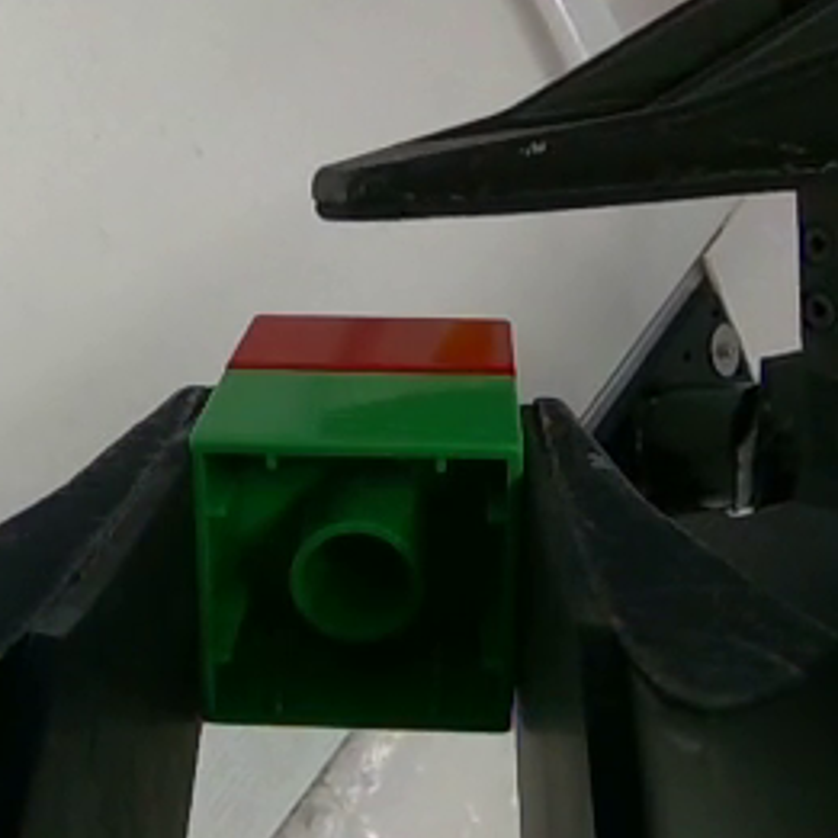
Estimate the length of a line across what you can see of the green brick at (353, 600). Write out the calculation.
Actual size ≈ 3.5 cm
Edges: (351, 727), (359, 374)
Size in pixels = √((359 − 351)² + (727 − 374)²) = 353 px
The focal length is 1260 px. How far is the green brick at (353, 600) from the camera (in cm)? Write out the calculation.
Depth = focal length × actual size ÷ size in pixels = 1260 × 3.5 ÷ 353 = 12.5 cm
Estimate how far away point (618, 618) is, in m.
0.082
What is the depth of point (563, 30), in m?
0.579
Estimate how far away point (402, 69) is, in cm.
53.7
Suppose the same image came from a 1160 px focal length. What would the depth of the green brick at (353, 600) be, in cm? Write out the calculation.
Depth = focal length × actual size ÷ size in pixels = 1160 × 3.5 ÷ 353 = 11.5 cm
